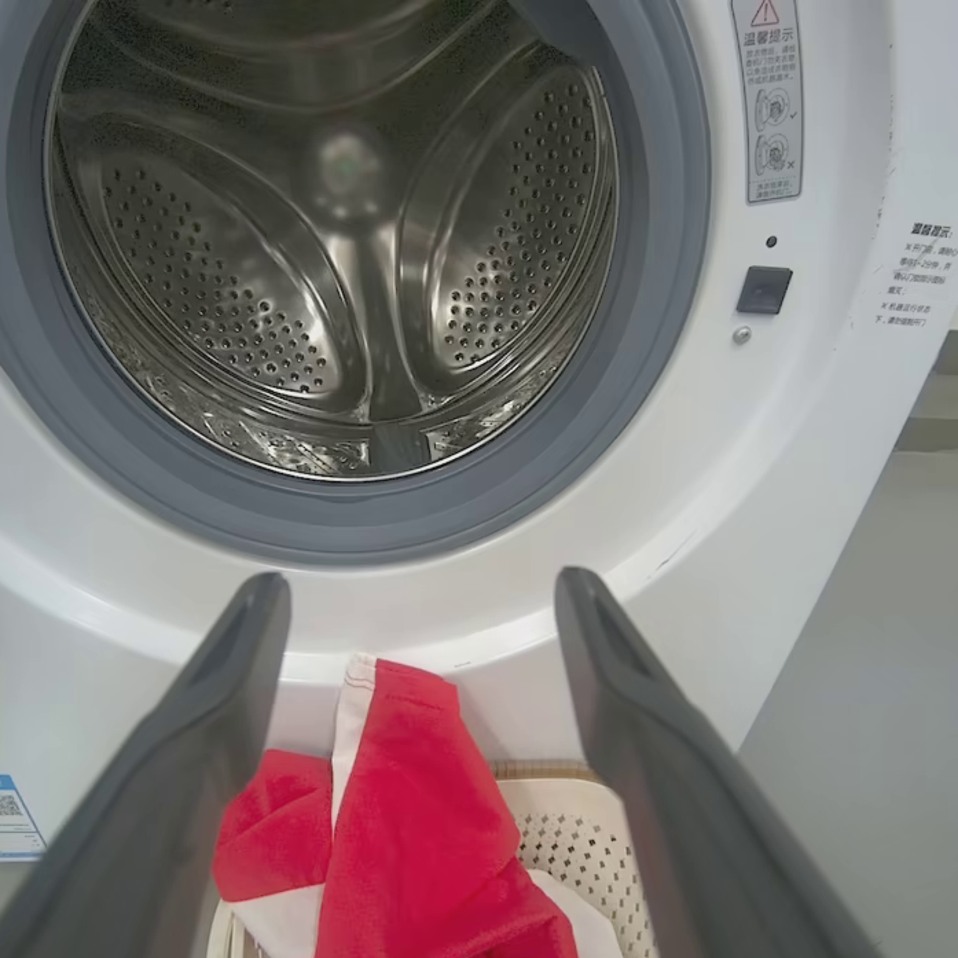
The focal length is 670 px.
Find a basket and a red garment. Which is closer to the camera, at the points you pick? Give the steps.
Basket: at (564, 806), depth ≈ 49.4 cm
Red garment: at (436, 916), depth ≈ 38.8 cm
Depths: 38.8 < 49.4
Answer: red garment
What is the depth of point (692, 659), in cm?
44.1
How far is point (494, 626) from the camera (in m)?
0.429
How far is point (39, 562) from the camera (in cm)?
37.4
